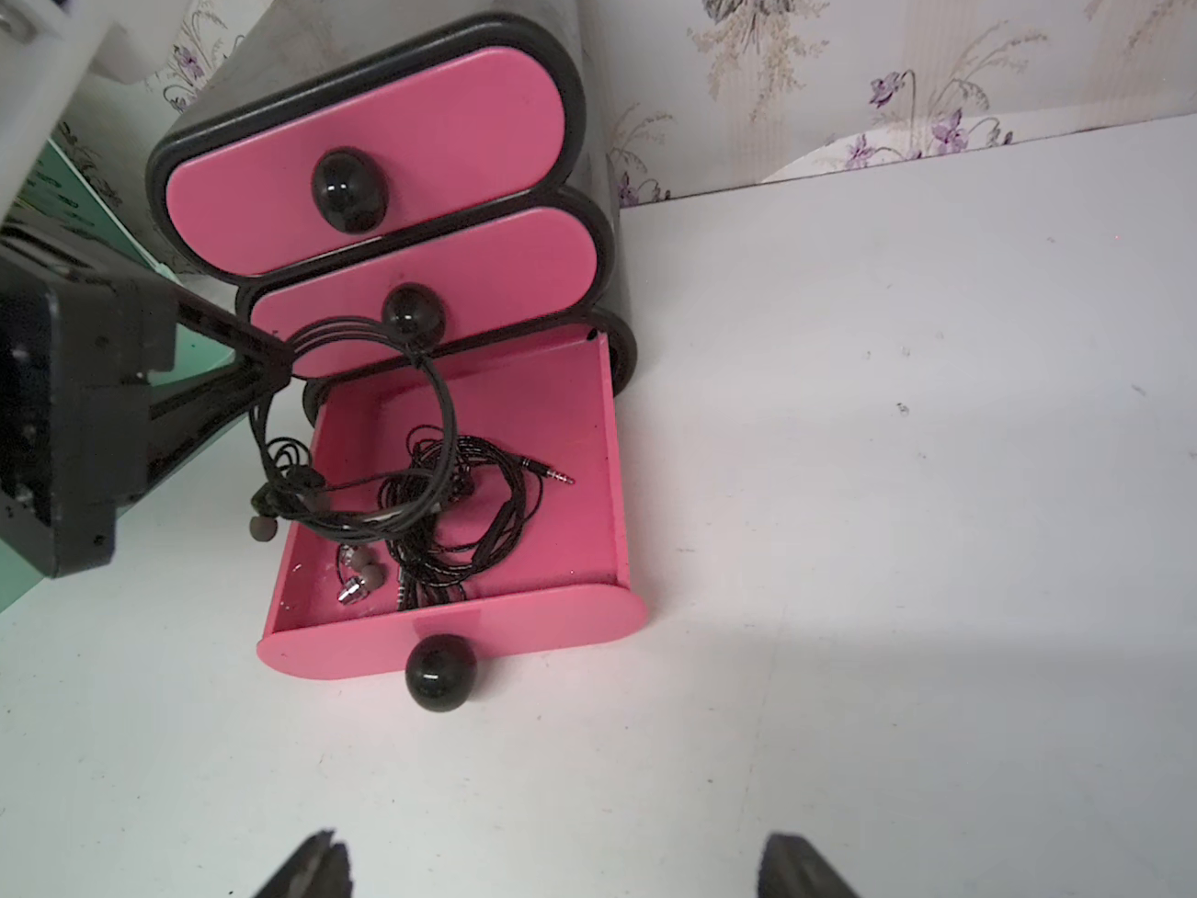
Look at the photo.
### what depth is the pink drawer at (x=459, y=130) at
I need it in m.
roughly 0.249 metres

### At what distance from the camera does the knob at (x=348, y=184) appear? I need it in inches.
roughly 9.7 inches

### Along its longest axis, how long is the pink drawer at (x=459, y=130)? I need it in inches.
roughly 7.1 inches

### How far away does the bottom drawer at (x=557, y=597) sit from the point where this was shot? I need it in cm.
roughly 25.2 centimetres

